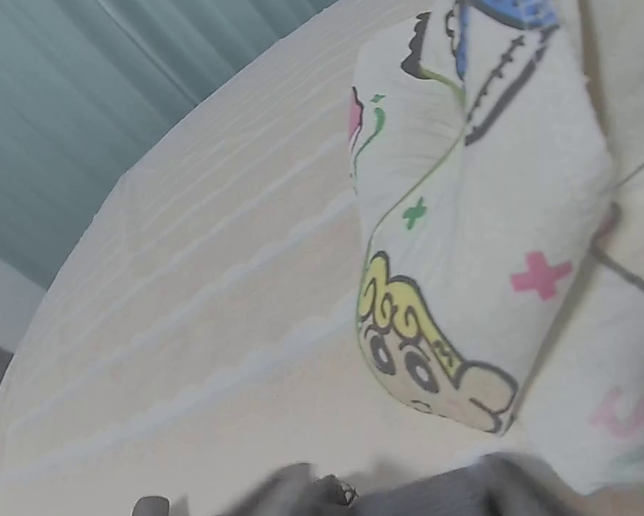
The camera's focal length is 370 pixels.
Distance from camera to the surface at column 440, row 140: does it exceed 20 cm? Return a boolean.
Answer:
false
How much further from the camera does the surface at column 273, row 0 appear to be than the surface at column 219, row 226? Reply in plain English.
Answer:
Close to 91.7 cm.
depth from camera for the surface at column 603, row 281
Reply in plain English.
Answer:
4.4 cm, roughly.
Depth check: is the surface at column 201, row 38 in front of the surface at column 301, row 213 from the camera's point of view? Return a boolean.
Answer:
false
